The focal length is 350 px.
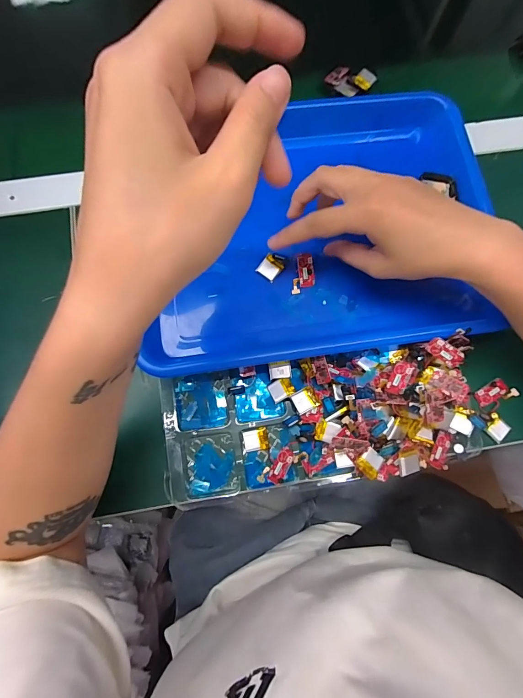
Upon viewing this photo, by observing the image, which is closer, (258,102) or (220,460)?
(258,102)

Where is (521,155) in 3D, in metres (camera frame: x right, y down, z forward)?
(0.269, -0.200, 0.362)

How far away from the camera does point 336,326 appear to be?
0.313m

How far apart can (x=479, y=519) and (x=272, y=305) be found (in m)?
0.304

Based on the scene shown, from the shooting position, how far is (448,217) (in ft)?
0.785

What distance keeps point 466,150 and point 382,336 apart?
196mm

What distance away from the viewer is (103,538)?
767 millimetres

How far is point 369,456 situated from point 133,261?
24.0 centimetres

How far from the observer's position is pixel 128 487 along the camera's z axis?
0.325 m

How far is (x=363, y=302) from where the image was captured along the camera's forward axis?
0.316m

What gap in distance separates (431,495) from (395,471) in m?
0.141

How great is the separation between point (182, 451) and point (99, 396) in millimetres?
146

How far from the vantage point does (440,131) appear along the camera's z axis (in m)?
0.343

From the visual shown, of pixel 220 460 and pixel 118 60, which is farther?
pixel 220 460

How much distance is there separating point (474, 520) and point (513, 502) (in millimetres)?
437

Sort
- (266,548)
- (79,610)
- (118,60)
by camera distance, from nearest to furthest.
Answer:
(118,60) < (79,610) < (266,548)

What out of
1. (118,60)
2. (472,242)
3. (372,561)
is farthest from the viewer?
(372,561)

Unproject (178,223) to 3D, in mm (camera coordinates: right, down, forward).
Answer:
(-28, -42, 118)

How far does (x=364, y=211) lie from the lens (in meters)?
0.239

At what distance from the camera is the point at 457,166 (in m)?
0.330

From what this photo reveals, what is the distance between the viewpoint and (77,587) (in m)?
0.208

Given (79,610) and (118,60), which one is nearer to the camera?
(118,60)

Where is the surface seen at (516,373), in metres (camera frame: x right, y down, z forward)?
(0.228, 0.021, 0.313)
